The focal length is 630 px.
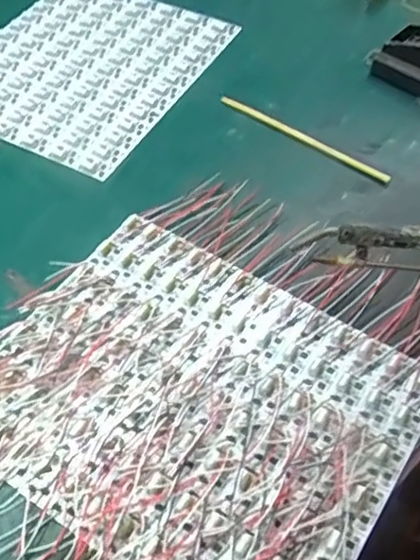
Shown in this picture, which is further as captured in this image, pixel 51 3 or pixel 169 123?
pixel 51 3

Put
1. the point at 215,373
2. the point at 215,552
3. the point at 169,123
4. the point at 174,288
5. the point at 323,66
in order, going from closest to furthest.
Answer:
the point at 215,552
the point at 215,373
the point at 174,288
the point at 169,123
the point at 323,66

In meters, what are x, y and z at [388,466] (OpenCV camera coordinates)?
(0.121, 0.127, 0.427)

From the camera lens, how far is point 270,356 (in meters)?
0.477

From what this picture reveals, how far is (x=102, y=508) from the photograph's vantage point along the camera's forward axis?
15.38 inches

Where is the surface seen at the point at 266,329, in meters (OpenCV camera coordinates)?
(0.044, 0.039, 0.491)

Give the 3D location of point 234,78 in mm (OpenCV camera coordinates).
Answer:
(25, -215, 682)

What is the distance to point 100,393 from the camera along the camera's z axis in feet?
1.466

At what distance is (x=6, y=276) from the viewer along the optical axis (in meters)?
0.514

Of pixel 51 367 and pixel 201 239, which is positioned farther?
pixel 201 239

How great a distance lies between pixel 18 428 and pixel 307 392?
20.9 cm

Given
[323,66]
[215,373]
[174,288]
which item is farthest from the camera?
[323,66]

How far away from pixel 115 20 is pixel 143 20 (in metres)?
0.034

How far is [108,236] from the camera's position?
554 millimetres

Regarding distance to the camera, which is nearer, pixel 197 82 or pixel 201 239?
pixel 201 239

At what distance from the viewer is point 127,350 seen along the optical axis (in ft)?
1.534

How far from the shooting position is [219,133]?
0.646 metres

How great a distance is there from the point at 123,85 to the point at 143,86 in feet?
0.071

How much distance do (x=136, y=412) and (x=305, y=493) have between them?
0.127m

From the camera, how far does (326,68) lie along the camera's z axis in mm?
732

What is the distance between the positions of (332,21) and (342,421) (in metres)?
0.537

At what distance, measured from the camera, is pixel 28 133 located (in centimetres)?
62.4

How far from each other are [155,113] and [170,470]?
37.9cm
